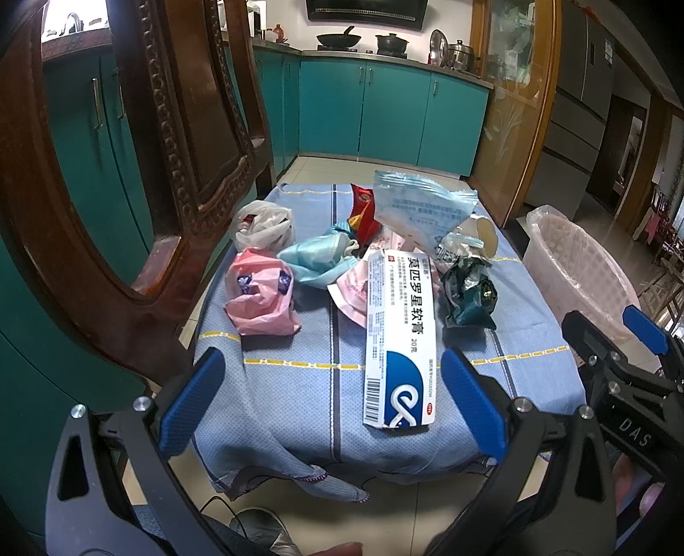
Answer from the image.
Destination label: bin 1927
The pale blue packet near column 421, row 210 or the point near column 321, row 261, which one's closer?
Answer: pale blue packet
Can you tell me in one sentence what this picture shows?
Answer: A gripper's jaws are open around a cloth-covered surface holding a medicine box and a pile of crumpled wrappers, with a kitchen behind.
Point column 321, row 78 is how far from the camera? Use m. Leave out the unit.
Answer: 1.384
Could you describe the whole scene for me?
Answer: A surface covered with a striped blue cloth holds a box with Chinese writing and several crumpled bags and packets. A carved wooden chair back stands on the left and a lined bin is on the right. Behind them is a kitchen with teal cabinets and pans on the counter, while dark gripper jaws with blue pads frame the front.
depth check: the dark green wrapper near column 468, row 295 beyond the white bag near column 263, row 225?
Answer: no
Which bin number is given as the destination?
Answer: Bin 1927
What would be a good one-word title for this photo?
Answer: Clutter
